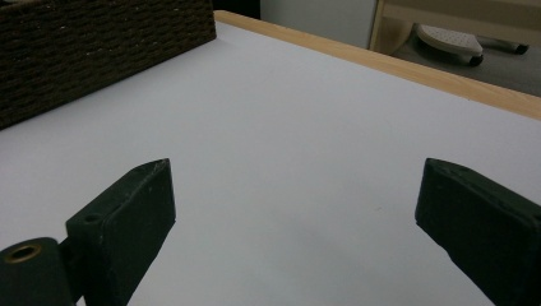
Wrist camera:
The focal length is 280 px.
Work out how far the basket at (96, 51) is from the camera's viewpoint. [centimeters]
About 38.0 centimeters from the camera.
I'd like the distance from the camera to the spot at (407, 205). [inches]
9.5 inches from the camera.
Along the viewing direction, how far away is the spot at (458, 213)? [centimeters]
Around 7.9 centimeters.
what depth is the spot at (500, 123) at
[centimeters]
Depth: 31.0 centimeters.
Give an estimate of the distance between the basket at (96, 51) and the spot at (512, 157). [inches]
roughly 20.2 inches
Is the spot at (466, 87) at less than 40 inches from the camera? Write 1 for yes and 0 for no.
1
